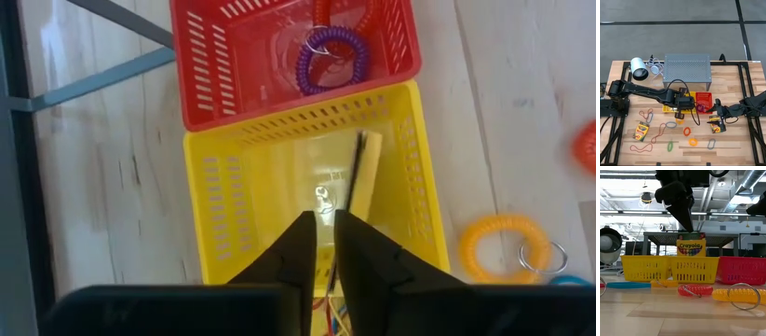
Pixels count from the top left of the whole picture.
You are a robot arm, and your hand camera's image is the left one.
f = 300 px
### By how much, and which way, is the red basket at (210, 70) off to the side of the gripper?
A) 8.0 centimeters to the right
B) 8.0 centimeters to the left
B) 8.0 centimeters to the left

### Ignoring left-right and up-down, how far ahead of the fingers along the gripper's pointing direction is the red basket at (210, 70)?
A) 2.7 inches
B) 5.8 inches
B) 5.8 inches

